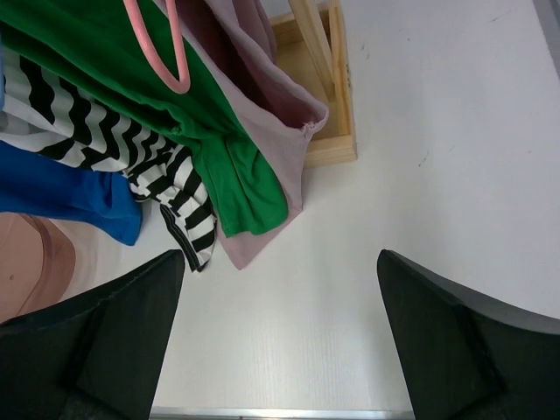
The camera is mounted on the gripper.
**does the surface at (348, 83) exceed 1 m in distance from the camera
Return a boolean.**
false

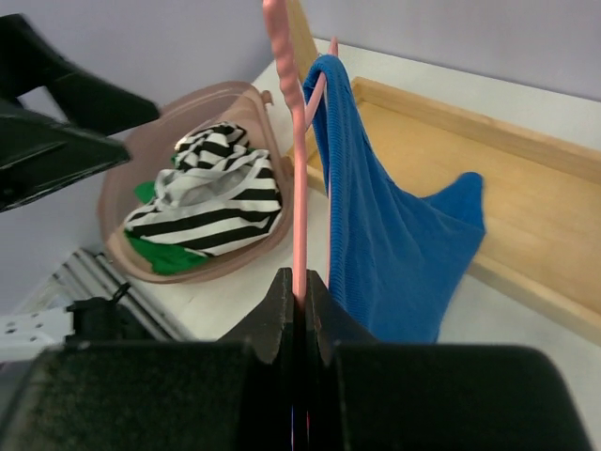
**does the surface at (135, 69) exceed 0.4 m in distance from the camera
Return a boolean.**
true

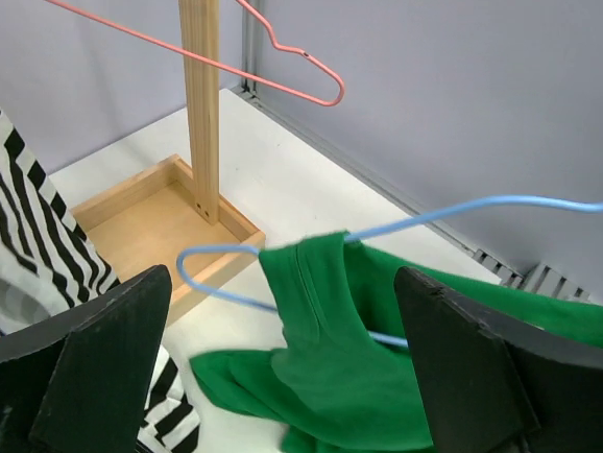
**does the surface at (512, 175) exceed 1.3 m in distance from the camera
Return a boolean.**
false

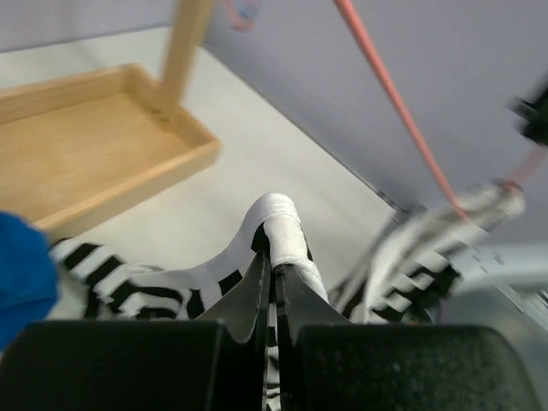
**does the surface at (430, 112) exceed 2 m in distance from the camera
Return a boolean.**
false

